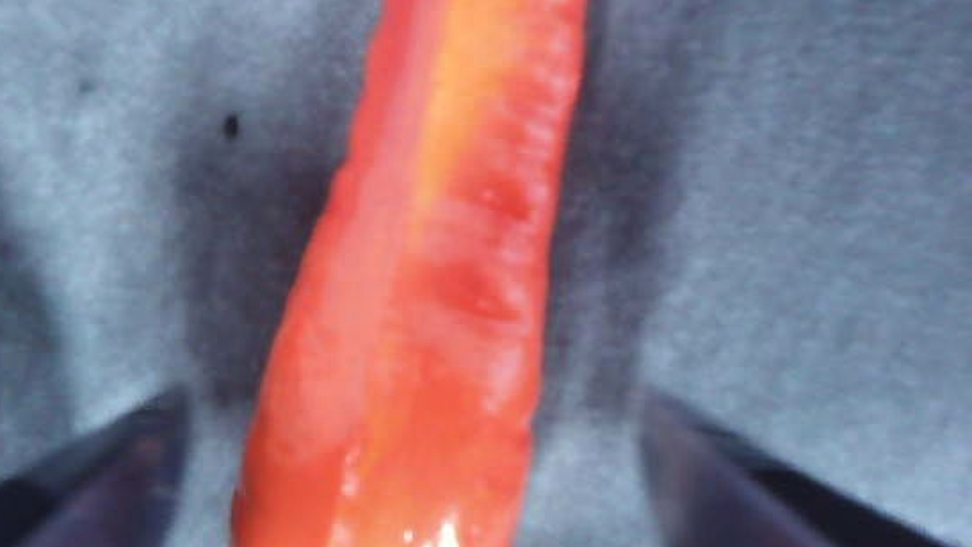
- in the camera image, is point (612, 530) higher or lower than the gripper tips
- Point (612, 530) is lower in the camera image.
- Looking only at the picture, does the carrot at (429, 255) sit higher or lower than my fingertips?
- The carrot at (429, 255) is higher in the picture.
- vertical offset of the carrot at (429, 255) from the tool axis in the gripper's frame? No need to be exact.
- Should be 3 cm up.
